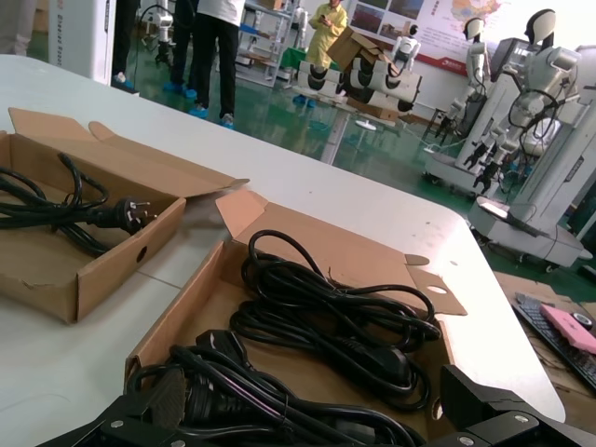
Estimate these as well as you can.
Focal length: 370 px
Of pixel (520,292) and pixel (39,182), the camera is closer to pixel (39,182).
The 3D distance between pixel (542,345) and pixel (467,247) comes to 0.6 m.
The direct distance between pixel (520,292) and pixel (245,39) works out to 3.8 m.
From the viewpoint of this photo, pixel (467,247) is 0.7 m away.
